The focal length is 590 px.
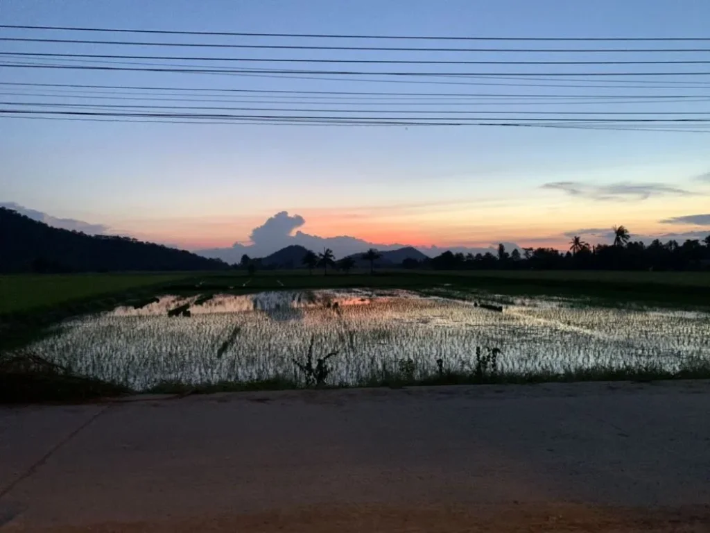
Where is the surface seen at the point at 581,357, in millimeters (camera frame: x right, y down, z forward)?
(4865, 1959, 12609)

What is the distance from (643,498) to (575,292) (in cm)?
3693

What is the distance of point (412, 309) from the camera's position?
27500mm

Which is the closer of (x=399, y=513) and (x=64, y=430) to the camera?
(x=399, y=513)

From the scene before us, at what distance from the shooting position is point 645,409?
6.55m

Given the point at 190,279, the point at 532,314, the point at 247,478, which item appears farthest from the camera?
the point at 190,279

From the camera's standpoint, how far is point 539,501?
163 inches

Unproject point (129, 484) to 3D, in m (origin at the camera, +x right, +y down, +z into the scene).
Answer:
(-1.73, 1.66, 4.49)

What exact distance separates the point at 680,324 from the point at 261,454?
58.9 ft

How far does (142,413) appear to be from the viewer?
21.5ft

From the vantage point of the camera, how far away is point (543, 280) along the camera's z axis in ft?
168

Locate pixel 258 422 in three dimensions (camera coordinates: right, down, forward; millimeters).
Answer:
(-1003, 1626, 6129)

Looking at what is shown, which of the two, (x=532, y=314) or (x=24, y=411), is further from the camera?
(x=532, y=314)

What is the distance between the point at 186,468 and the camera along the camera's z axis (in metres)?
4.80

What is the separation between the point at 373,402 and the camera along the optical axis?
6.94 meters

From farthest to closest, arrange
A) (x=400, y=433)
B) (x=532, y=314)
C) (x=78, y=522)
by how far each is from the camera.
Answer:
1. (x=532, y=314)
2. (x=400, y=433)
3. (x=78, y=522)

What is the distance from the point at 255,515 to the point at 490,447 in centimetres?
231

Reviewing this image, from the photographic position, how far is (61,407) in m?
6.81

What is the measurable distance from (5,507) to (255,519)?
1.80 m

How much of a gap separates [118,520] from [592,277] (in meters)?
51.5

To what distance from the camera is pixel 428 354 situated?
12.9 meters

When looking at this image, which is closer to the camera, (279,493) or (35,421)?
(279,493)

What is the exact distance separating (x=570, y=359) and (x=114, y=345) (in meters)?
10.9
